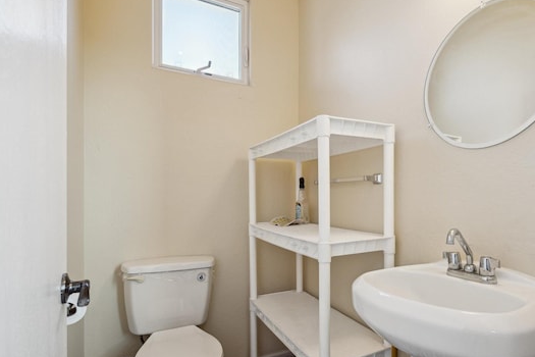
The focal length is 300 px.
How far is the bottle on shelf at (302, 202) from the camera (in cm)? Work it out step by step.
Opposite edges: (301, 176), (302, 223)
Real size ≈ 30.1 cm
Size in the image = √((302 − 301)² + (223 − 176)²) = 47 px
Depth = focal length × real size ÷ size in the image = 300 × 30.1 ÷ 47 = 192.1 cm
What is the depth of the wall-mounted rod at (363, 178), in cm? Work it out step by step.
Opposite edges: (313, 181), (382, 181)
Real size ≈ 33.8 cm
Size in the image = 382 − 313 = 69 px
Depth = focal length × real size ÷ size in the image = 300 × 33.8 ÷ 69 = 147.0 cm
